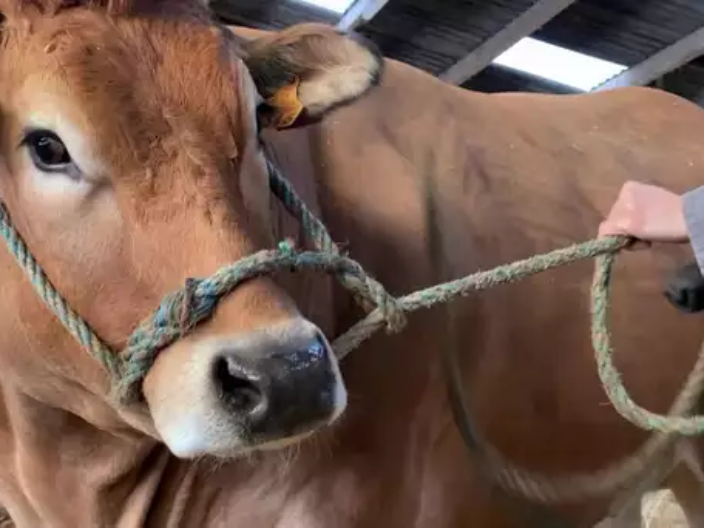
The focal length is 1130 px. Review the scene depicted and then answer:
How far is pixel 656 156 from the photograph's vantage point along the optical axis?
2.59m

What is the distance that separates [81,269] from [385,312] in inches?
16.3

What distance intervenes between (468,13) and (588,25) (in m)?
0.66

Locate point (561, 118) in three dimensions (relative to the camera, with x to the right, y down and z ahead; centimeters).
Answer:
(48, -33, 259)

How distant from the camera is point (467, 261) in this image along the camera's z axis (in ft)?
6.66

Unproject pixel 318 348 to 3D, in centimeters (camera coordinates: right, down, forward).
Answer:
(-4, 10, 134)

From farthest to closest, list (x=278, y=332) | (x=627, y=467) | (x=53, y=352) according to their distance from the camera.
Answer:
(x=627, y=467) > (x=53, y=352) > (x=278, y=332)

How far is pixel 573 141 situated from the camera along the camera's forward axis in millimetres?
2509

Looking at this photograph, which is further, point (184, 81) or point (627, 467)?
point (627, 467)

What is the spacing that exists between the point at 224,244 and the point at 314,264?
0.13 m

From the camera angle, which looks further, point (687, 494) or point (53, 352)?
point (687, 494)

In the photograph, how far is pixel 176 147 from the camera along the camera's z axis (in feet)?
4.77

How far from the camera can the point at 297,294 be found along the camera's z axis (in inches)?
67.2

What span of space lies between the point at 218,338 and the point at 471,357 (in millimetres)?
783

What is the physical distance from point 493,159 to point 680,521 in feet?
6.45

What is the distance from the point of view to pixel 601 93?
2837 millimetres

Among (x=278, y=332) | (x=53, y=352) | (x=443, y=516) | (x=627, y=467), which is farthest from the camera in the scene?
(x=627, y=467)

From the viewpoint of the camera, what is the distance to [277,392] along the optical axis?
1285 millimetres

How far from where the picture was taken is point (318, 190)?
1915 mm

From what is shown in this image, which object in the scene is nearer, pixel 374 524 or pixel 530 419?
pixel 374 524

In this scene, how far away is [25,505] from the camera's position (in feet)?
6.38

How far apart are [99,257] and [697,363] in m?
1.19

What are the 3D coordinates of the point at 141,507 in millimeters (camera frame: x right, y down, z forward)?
(-326, 377, 1748)
